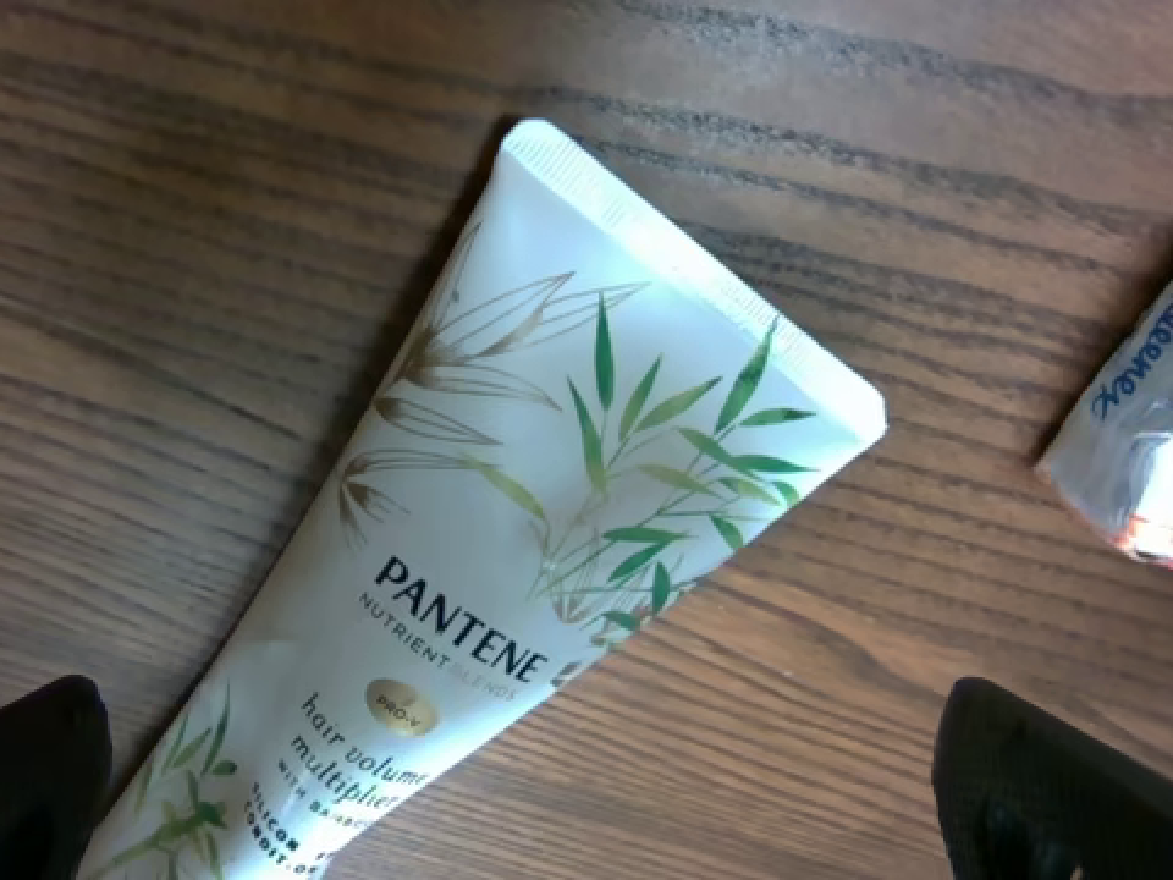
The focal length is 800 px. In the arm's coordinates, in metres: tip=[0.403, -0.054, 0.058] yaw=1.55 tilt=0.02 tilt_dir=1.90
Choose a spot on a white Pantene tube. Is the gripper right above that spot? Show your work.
White Pantene tube: pixel (614, 414)
Where the gripper would land: (496, 570)
Error right in the image ~ 0.019 m
Error up in the image ~ 0.022 m
Image right, in the arm's axes = (cos(yaw), sin(yaw)) = (cos(1.55), sin(1.55)) = (0.021, 1.000)
Image up, in the arm's axes = (-sin(yaw), cos(yaw)) = (-1.000, 0.021)
Move = error right * image right + error up * image up = 0.019 * (0.021, 1.000) + 0.022 * (-1.000, 0.021) = (-0.022, 0.019) m
Target = tip + move = (0.403, -0.054) + (-0.022, 0.019) = (0.381, -0.035) m
Length of the move = sqrt((-0.022)**2 + 0.019**2) = 0.029 m
Lined up (within 0.02 m)? 0.029 >= 0.02, so no
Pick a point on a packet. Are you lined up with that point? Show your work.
Packet: pixel (1164, 463)
Where the gripper would land: (496, 570)
Error right in the image ~ 0.108 m
Error up in the image ~ 0.014 m
Image right, in the arm's axes = (cos(yaw), sin(yaw)) = (cos(1.55), sin(1.55)) = (0.021, 1.000)
Image up, in the arm's axes = (-sin(yaw), cos(yaw)) = (-1.000, 0.021)
Move = error right * image right + error up * image up = 0.108 * (0.021, 1.000) + 0.014 * (-1.000, 0.021) = (-0.012, 0.108) m
Target = tip + move = (0.403, -0.054) + (-0.012, 0.108) = (0.391, 0.054) m
Length of the move = sqrt((-0.012)**2 + 0.108**2) = 0.109 m
Lined up (within 0.02 m)? 0.109 >= 0.02, so no
